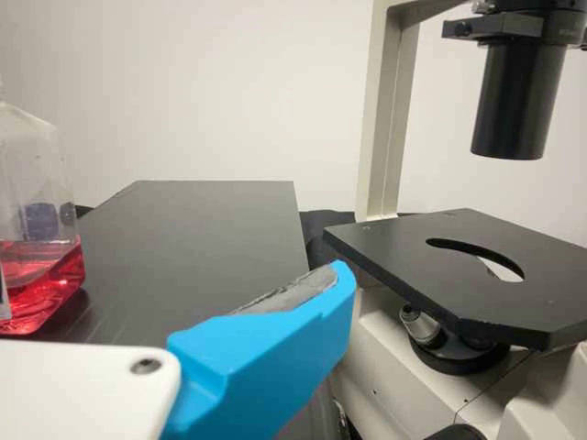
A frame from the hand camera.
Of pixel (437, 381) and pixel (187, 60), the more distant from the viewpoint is pixel (187, 60).
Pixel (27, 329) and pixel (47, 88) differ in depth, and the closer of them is pixel (27, 329).
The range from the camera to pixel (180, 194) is 56.0 cm.
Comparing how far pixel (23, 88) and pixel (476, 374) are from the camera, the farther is pixel (23, 88).
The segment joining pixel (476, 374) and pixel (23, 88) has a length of 118.3 cm.
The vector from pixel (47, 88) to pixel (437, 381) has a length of 112.2 cm.
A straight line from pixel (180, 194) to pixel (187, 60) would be 57.5 cm long.
